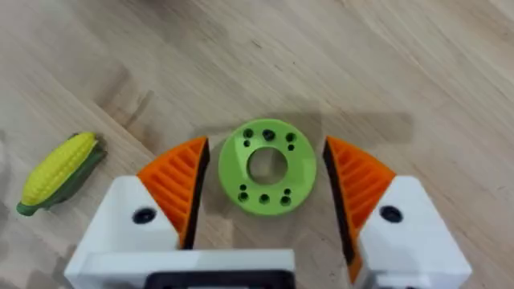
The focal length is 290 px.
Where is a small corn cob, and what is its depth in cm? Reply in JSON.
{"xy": [58, 177], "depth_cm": 25.7}
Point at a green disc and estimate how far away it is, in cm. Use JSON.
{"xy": [270, 200], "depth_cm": 26.2}
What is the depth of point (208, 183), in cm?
28.2
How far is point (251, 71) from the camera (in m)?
0.280
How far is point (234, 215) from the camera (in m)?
0.282
